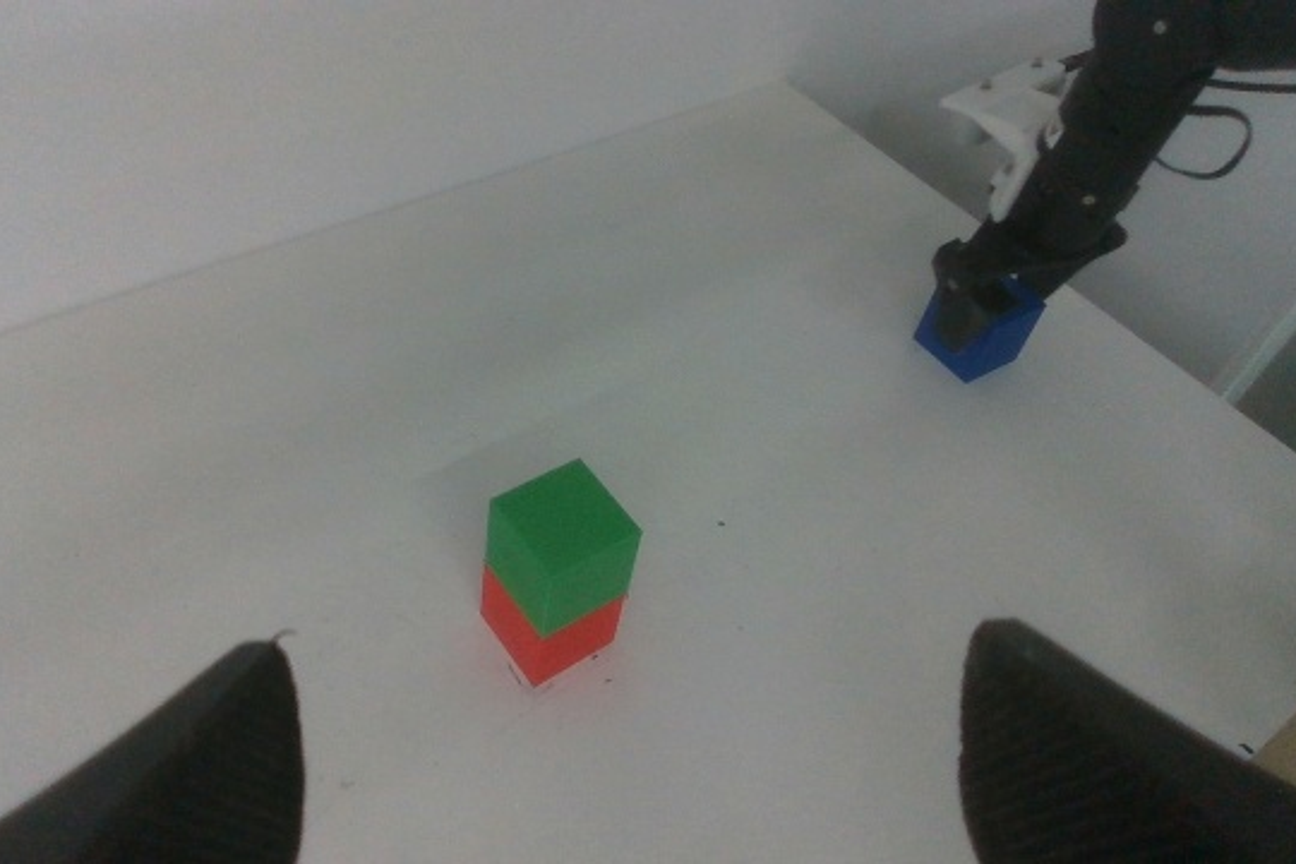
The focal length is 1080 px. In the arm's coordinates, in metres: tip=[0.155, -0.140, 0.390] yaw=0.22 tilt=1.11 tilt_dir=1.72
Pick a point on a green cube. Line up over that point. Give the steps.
Green cube: at (565, 536)
Where the gripper would land: below the picture
Error right in the picture ≈ 0.015 m
Error up in the picture ≈ 0.223 m
Picture right, in the arm's axes = (cos(yaw), sin(yaw)) = (cos(0.22), sin(0.22)) = (0.976, 0.218)
Picture up, in the arm's axes = (-sin(yaw), cos(yaw)) = (-0.218, 0.976)
Move = error right · picture right + error up · picture up = 0.015 · (0.976, 0.218) + 0.223 · (-0.218, 0.976) = (-0.034, 0.221) m
New position = tip + move = (0.155, -0.140) + (-0.034, 0.221) = (0.121, 0.081) m
Distance to move = √((-0.034)² + 0.221²) = 0.224 m
Lined up before the move (within 0.02 m)? 0.224 ≥ 0.02, so no
